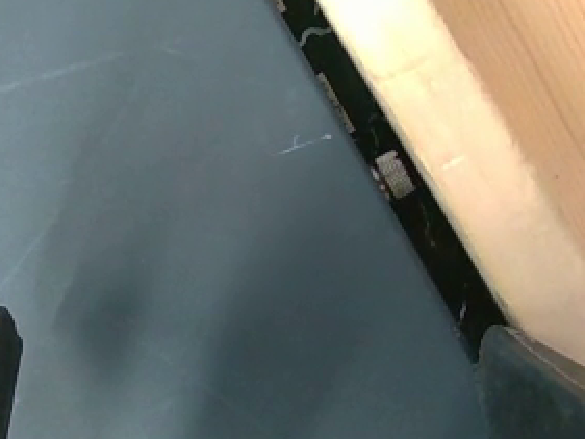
### Is the point at (119, 46) out past 8 inches from the camera?
a: Yes b: No
b: No

### Guess how far the point at (44, 3) is from the lens.
a: 12.3 inches b: 3.0 inches c: 24.7 inches d: 6.1 inches
d: 6.1 inches

### How far does the point at (173, 410) lie from the point of view of this shot?
a: 34.2 inches b: 10.9 inches c: 19.3 inches d: 6.1 inches
d: 6.1 inches

### From this vantage point, how far off is the point at (519, 61)?
a: 23.3 inches b: 12.7 inches c: 42.8 inches d: 6.9 inches
d: 6.9 inches

